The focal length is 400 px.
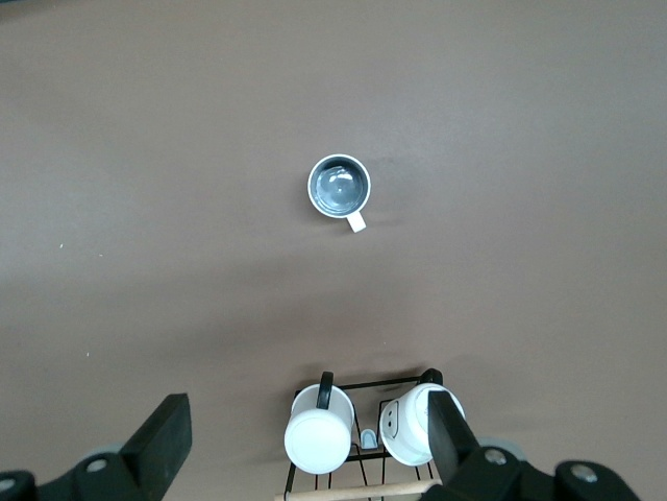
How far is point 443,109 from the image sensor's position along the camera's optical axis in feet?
1.950

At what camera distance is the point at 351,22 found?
0.581 metres

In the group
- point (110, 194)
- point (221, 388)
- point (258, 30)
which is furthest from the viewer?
point (221, 388)

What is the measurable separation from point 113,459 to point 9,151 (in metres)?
0.718

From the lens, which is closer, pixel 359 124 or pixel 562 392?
pixel 359 124

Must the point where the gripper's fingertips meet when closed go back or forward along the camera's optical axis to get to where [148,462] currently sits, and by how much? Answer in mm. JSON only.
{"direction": "back", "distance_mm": 47}

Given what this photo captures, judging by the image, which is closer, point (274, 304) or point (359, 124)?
point (359, 124)

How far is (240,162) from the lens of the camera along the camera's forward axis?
615mm

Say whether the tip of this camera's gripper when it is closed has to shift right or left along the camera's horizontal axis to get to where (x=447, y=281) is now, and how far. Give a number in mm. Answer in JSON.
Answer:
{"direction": "right", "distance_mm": 185}

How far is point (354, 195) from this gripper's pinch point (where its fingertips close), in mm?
439

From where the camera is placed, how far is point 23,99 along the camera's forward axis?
61.2 cm

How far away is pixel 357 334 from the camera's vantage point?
2.131ft

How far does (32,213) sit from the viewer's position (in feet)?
2.092

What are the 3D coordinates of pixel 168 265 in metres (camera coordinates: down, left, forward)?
(0.022, 0.268, 0.643)

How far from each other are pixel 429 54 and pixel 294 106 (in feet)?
0.694

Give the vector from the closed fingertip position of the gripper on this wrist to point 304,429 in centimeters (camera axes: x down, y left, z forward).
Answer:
(17.3, 3.0, 36.3)

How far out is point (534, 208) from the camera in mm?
611

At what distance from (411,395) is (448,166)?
1.096 ft

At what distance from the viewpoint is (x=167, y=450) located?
0.129 m

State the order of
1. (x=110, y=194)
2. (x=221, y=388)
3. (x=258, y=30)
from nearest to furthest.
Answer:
(x=258, y=30) → (x=110, y=194) → (x=221, y=388)

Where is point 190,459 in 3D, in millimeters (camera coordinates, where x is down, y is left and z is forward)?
(359, 253, 692)

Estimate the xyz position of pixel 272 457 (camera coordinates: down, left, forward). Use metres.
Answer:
(0.352, 0.109, 0.687)

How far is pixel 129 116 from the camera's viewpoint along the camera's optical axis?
61.0 centimetres

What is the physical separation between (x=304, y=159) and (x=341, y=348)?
0.304 meters

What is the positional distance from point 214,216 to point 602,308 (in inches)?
24.69

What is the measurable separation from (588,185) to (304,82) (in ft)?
1.483

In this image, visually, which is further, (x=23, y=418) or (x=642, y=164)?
(x=23, y=418)
